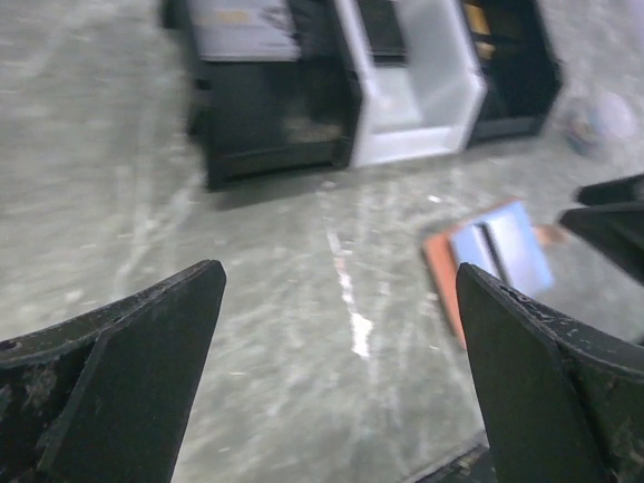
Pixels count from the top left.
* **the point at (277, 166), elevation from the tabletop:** 0.04 metres.
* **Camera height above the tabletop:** 0.34 metres.
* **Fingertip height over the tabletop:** 0.20 metres.
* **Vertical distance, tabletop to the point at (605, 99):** 0.04 metres.
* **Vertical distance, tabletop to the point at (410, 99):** 0.00 metres.
